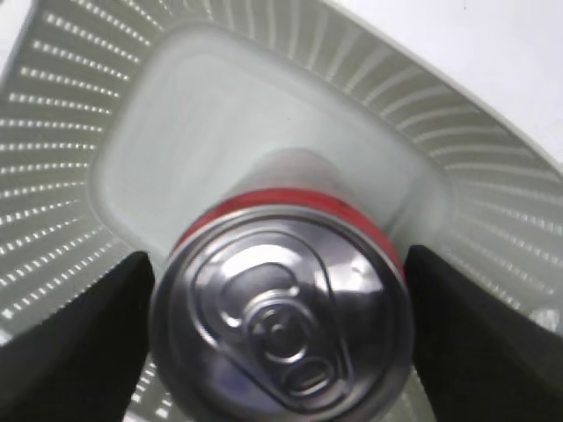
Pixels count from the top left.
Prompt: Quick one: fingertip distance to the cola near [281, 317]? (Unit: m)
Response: 0.031 metres.

